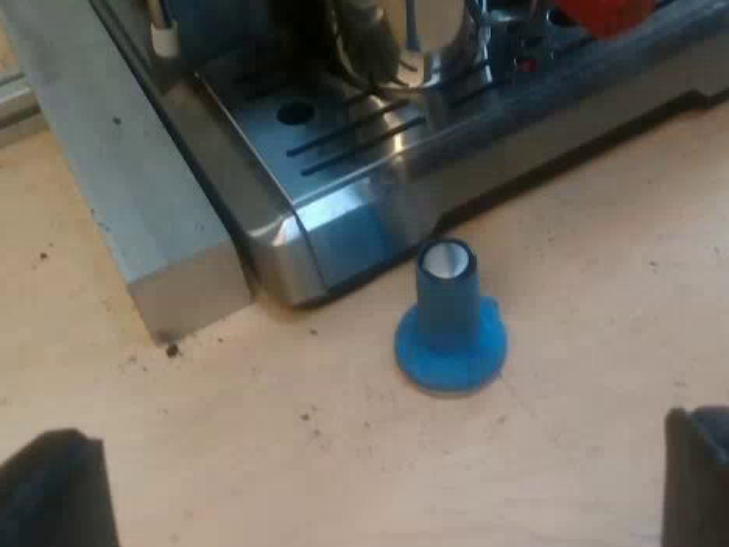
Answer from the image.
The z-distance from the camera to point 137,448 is 41.7 centimeters.
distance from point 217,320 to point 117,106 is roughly 12.6 centimeters
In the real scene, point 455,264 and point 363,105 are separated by 12.0 centimeters, point to point.
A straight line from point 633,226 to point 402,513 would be 18.6 centimeters long.
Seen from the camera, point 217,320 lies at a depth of 45.5 centimeters.
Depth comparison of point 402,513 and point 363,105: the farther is point 363,105.
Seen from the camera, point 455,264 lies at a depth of 37.6 centimeters.
